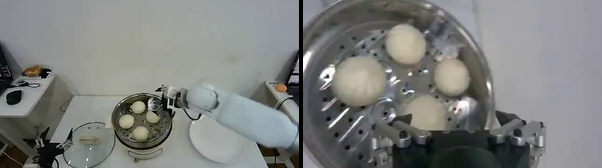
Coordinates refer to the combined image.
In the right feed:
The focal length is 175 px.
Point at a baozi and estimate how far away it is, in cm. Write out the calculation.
Pixel: (405, 43)
Edge pixels: (386, 37), (425, 50)
Size in pixels = √((425 − 386)² + (50 − 37)²) = 41 px
True size ≈ 7.2 cm
Distance = focal length × true size ÷ size in pixels = 175 × 7.2 ÷ 41 = 30.7 cm
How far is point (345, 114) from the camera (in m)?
0.252
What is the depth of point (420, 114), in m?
0.279
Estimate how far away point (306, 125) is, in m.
0.206
